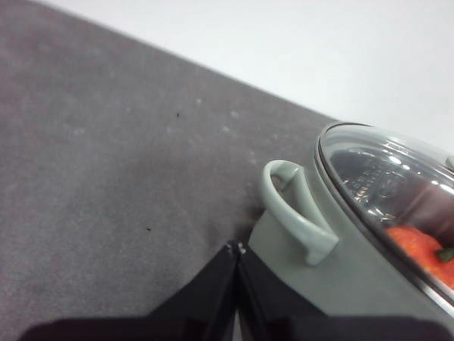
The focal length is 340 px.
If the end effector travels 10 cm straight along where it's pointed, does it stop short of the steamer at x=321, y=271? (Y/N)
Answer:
N
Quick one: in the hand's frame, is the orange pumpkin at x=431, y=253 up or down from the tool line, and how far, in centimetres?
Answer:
Go 8.3 cm down.
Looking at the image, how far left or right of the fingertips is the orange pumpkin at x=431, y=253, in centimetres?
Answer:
From here, 16.1 cm to the right.
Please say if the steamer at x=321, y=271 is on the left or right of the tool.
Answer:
From what I can see, right.
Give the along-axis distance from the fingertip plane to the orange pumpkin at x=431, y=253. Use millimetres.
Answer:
130 mm more.
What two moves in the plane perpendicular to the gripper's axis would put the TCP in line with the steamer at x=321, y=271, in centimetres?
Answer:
You'd move 5.0 cm to the right and 4.7 cm down.
